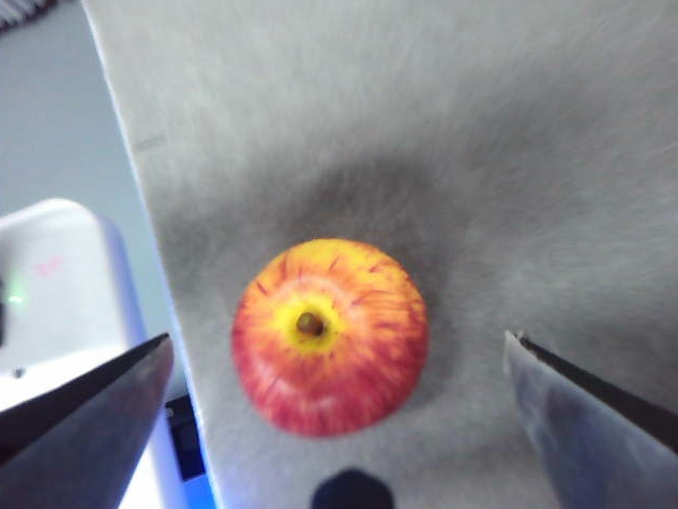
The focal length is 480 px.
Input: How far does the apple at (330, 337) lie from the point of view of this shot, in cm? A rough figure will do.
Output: 15 centimetres
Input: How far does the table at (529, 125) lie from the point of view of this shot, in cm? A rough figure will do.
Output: 23 centimetres
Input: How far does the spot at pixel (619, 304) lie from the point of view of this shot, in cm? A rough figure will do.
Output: 21 centimetres
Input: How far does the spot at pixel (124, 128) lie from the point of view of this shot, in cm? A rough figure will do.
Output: 27 centimetres
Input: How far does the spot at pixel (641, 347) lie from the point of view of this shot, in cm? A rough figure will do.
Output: 21 centimetres
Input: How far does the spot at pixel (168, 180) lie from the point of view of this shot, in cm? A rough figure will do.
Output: 26 centimetres
